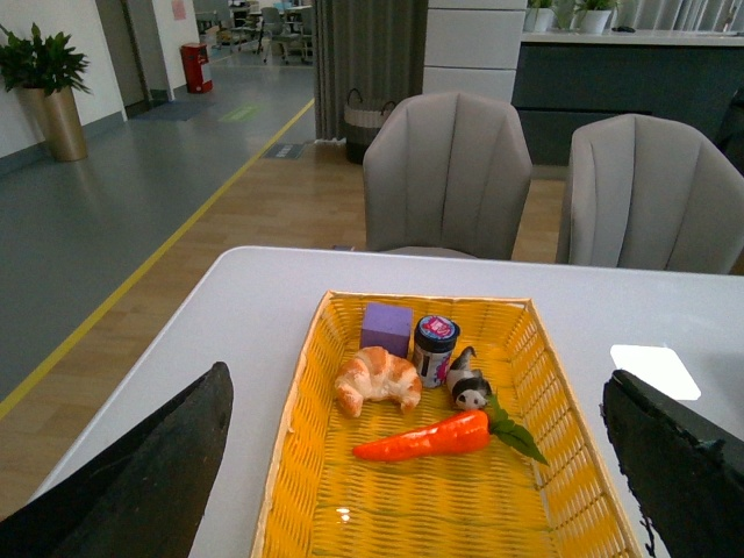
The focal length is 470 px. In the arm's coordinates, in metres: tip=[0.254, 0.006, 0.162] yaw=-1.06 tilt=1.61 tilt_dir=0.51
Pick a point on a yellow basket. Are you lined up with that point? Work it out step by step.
Yellow basket: at (290, 465)
Going straight down, the gripper lands: below the picture
Gap right in the picture: about -0.073 m
Gap up in the picture: about 0.203 m
Picture right, in the arm's axes = (cos(yaw), sin(yaw)) = (cos(-1.06), sin(-1.06)) = (0.489, -0.872)
Picture up, in the arm's axes = (-sin(yaw), cos(yaw)) = (0.872, 0.489)
Move = gap right * picture right + gap up * picture up = -0.073 * (0.489, -0.872) + 0.203 * (0.872, 0.489) = (0.141, 0.163) m
Target = tip + move = (0.254, 0.006) + (0.141, 0.163) = (0.395, 0.169) m
Length of the move = sqrt(0.141^2 + 0.163^2) = 0.216 m
Lined up (within 0.02 m)? 0.216 >= 0.02, so no
